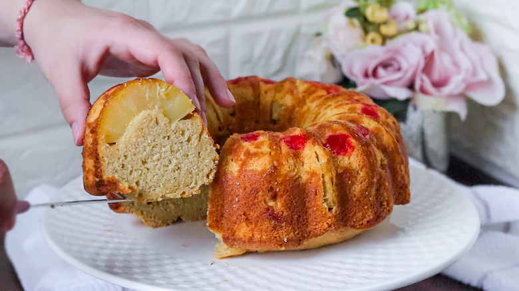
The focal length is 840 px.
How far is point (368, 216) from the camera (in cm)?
57.4
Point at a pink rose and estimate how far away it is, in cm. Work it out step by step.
Position in the image: (458, 67)
Opposite edges: (424, 14), (484, 104)
Apparent size = √((484 − 424)² + (104 − 14)²) = 108 px
Actual size ≈ 10.6 cm
Depth = focal length × actual size ÷ apparent size = 840 × 10.6 ÷ 108 = 82.4 cm
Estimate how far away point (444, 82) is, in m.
0.832
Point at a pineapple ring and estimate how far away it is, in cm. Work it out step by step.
Position in the image: (141, 102)
Opposite edges: (101, 117), (183, 93)
Apparent size = √((183 − 101)² + (117 − 93)²) = 85 px
Actual size ≈ 5.4 cm
Depth = focal length × actual size ÷ apparent size = 840 × 5.4 ÷ 85 = 53.4 cm
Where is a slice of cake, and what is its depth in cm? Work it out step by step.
Position in the image: (146, 143)
Opposite edges: (85, 129), (217, 159)
Apparent size = √((217 − 85)² + (159 − 129)²) = 135 px
Actual size ≈ 8.6 cm
Depth = focal length × actual size ÷ apparent size = 840 × 8.6 ÷ 135 = 53.5 cm
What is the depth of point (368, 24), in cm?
85.7
